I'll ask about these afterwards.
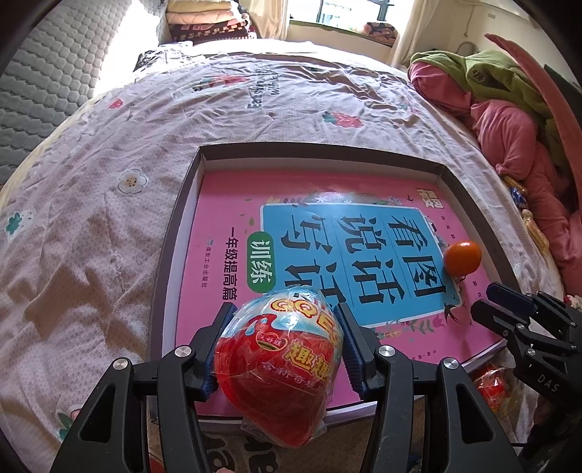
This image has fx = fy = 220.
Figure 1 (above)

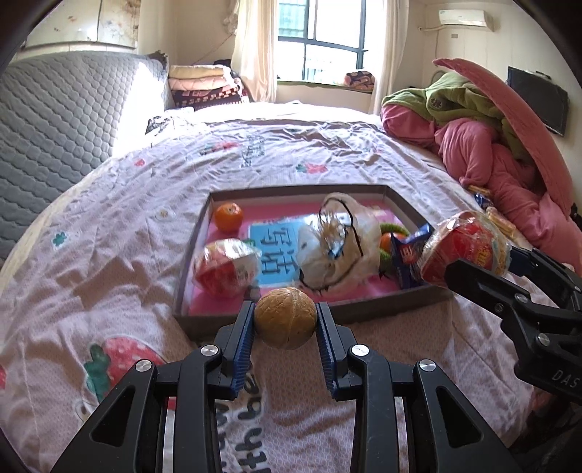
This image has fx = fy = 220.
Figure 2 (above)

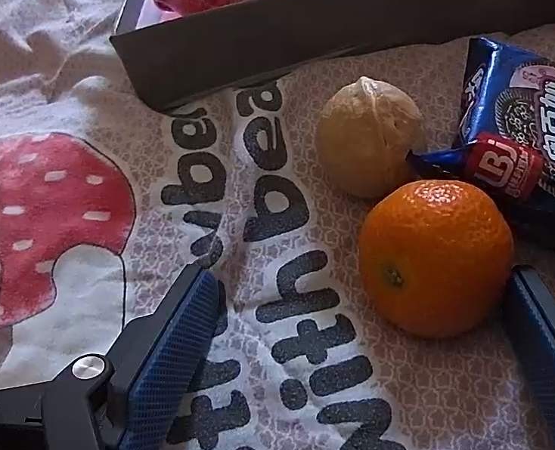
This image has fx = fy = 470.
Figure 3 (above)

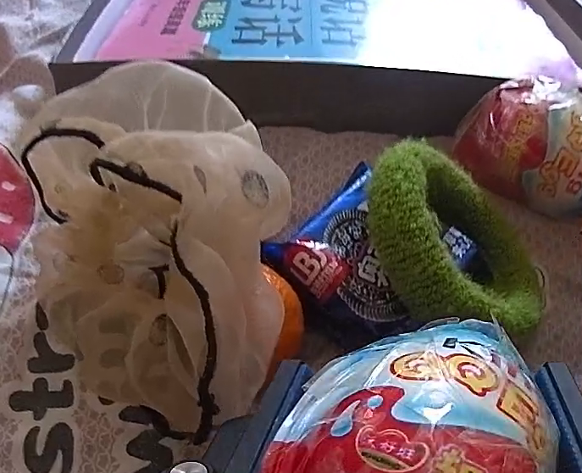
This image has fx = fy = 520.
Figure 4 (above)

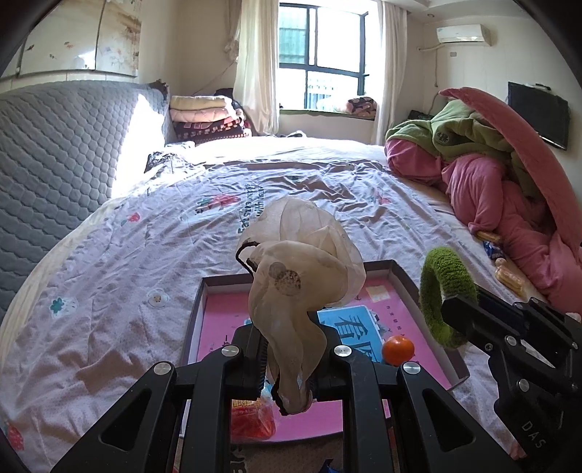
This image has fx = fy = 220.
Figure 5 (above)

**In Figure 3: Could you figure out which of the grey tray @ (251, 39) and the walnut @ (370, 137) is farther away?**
the grey tray

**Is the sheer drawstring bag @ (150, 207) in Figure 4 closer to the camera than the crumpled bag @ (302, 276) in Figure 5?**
no

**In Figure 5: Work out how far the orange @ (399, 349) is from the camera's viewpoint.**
0.207 m

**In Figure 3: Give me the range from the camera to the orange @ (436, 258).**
0.100 m

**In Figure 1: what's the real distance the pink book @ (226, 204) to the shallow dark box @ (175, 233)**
0.060 m

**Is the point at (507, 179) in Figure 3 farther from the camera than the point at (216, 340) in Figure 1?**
yes

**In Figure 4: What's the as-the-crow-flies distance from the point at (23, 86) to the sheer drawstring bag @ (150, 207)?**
0.186 m

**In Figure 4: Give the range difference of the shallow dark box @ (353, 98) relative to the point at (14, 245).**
0.041 m

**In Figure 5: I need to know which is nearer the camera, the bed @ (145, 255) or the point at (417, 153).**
the bed @ (145, 255)

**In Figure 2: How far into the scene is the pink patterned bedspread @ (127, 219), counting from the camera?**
0.298 m

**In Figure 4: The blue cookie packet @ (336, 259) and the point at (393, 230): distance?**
0.023 m

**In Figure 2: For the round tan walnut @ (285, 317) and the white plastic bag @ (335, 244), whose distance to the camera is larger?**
the white plastic bag

